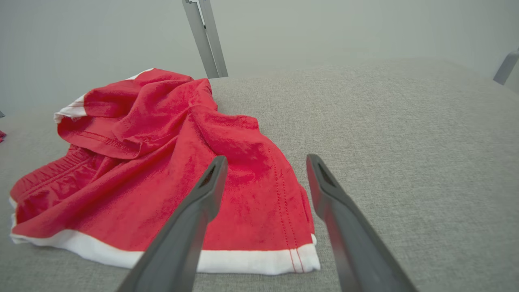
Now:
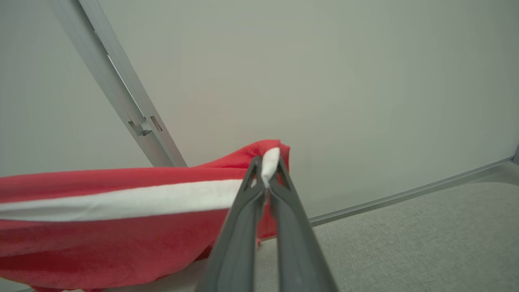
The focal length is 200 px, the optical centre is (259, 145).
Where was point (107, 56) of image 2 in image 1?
out of view
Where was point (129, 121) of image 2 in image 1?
out of view
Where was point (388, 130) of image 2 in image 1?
[390, 28]
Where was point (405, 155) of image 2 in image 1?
[398, 56]
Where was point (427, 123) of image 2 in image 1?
[424, 29]
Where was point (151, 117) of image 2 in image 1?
out of view
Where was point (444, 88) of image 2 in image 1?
out of view
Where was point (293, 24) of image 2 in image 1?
out of view
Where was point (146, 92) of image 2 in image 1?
out of view
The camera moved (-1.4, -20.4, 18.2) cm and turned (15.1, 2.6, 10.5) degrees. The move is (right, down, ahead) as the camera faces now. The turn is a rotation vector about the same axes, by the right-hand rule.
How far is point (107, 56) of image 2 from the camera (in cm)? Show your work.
Match in image 1: out of view, so can't triangulate
Estimated depth ~ 35.5 cm
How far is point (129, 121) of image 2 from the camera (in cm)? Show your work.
Match in image 1: out of view, so can't triangulate
Estimated depth ~ 41.3 cm
